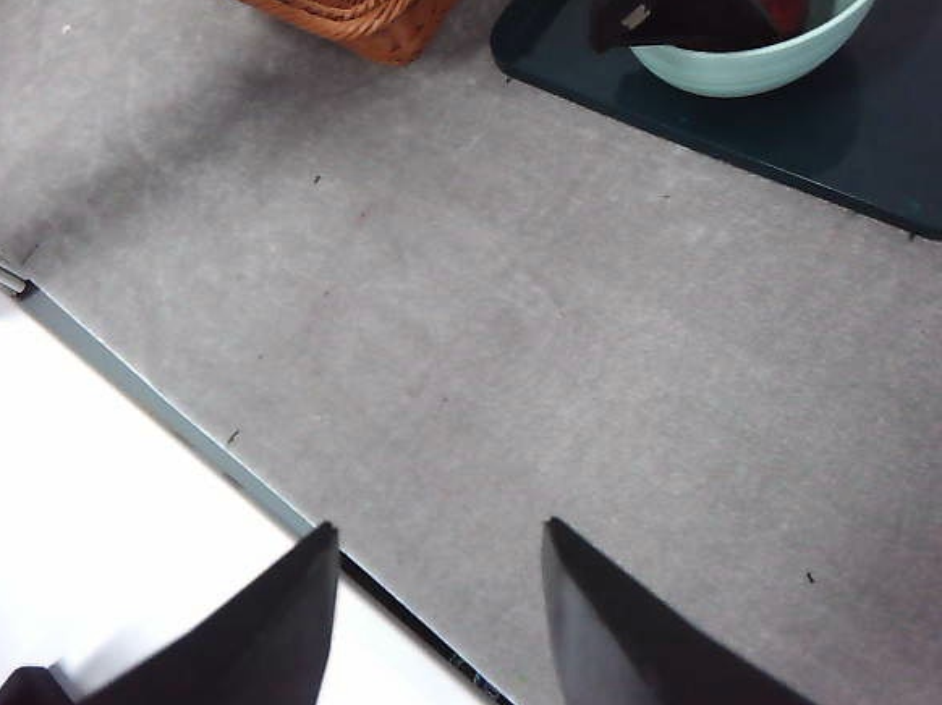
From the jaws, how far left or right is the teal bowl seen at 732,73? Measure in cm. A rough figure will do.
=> right 12 cm
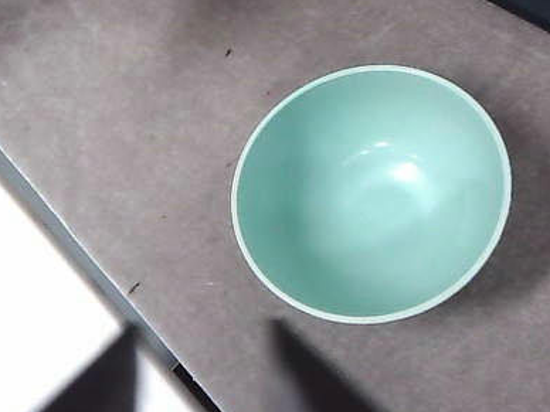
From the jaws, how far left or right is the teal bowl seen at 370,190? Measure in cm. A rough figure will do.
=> right 9 cm
